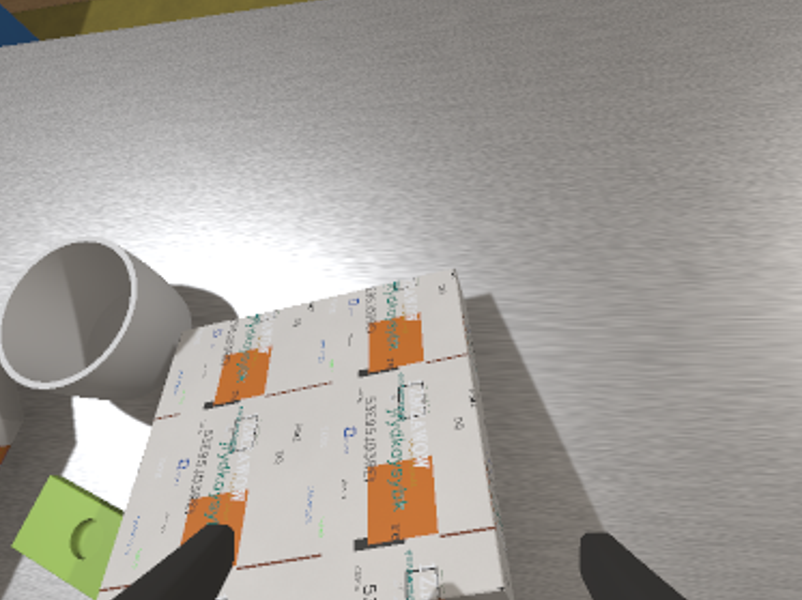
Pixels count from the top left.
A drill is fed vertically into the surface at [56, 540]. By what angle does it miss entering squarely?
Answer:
Approx. 0 degrees
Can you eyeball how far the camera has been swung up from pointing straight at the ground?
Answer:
Approx. 24 degrees
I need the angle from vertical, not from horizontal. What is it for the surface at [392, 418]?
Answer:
Approx. 66 degrees
